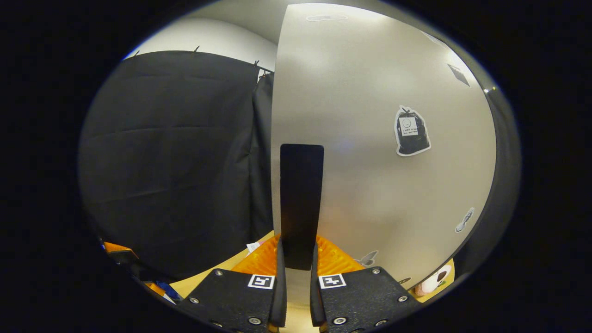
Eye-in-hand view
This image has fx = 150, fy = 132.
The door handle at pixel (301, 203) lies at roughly 11.6 centimetres from the camera.
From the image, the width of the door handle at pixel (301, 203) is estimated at 3.3 centimetres.
